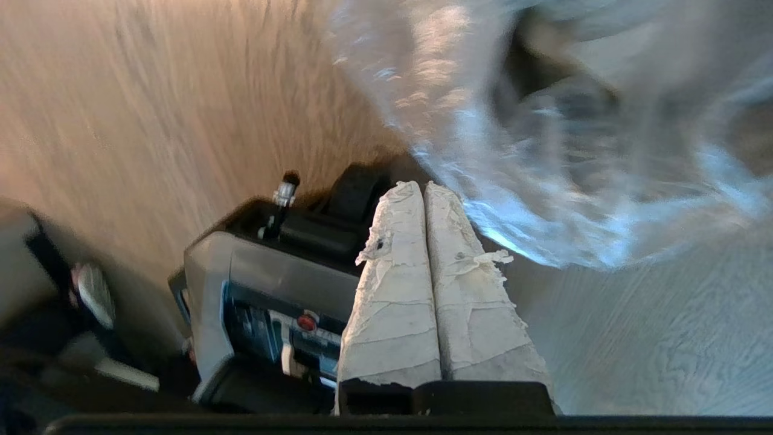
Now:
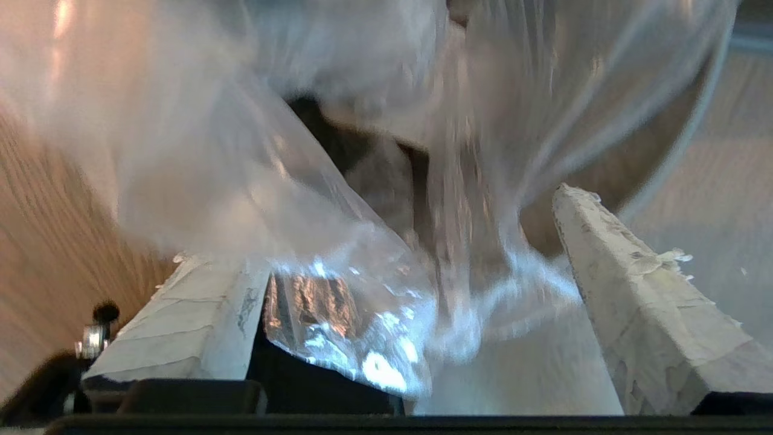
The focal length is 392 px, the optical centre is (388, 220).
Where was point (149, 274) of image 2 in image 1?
[318, 166]
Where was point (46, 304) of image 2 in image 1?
[241, 170]
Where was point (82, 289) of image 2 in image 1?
[268, 164]
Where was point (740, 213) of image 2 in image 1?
out of view
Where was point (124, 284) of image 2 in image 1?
[300, 166]
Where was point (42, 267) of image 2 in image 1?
[247, 140]
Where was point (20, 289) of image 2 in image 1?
[229, 153]
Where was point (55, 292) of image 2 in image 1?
[249, 162]
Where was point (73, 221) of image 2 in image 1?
[278, 108]
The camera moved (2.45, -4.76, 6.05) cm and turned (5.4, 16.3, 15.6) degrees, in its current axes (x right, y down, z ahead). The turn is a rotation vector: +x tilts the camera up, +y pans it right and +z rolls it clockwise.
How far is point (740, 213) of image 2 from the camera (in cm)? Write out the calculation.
In image 1: out of view, so can't triangulate
Depth by eye ≈ 54.2 cm
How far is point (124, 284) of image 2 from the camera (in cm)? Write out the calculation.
In image 1: (300, 166)
Lens distortion: small
With the camera's turn undone = (300, 166) rotated by (-5.4, -16.3, -15.6) degrees = (166, 244)
Shift in x = 166 − 124 = 42 px
Pixels from centre = 166 − 388 = -222 px
Depth = (focal length × move right − pixels from centre × move ahead) ÷ shift = (392 × 2.45 − (-222) × 6.05) ÷ 42 = (960.4 − (-1343.1)) ÷ 42 = 2303.5 ÷ 42 = 54.8 cm
